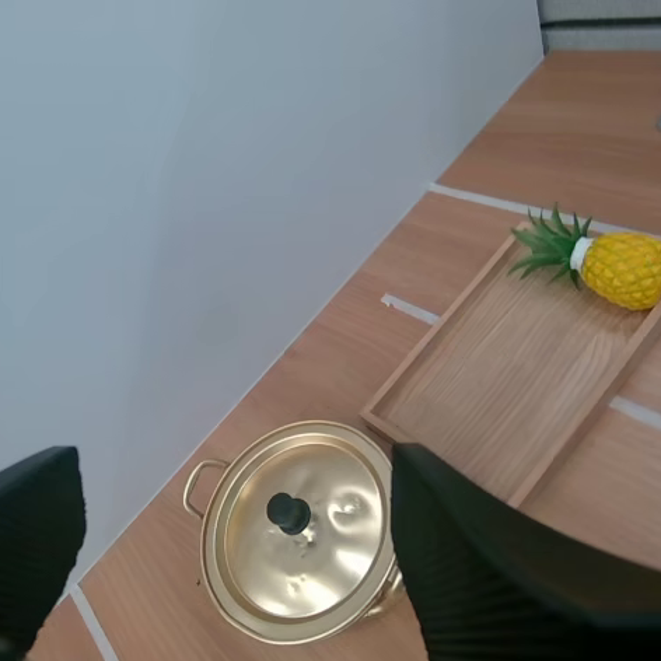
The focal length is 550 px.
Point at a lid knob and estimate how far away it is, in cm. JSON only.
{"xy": [289, 511], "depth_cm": 39.1}
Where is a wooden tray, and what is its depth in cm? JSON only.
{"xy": [513, 374], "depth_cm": 47.6}
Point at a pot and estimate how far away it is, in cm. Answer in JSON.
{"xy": [298, 563], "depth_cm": 39.3}
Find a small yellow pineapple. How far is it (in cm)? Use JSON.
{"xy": [628, 269], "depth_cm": 42.7}
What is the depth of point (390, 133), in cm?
60.0
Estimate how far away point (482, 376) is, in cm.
48.8
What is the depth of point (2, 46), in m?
0.349
